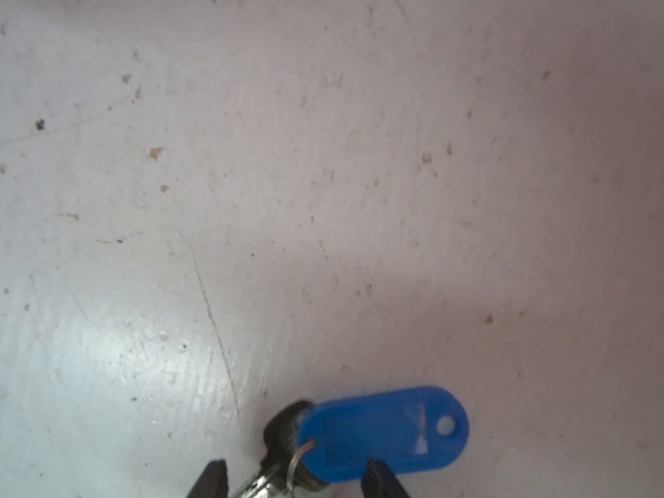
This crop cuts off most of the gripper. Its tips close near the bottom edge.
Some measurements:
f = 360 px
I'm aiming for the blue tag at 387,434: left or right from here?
Right for the blue tag at 387,434.

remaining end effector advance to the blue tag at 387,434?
Roughly 1 centimeter.

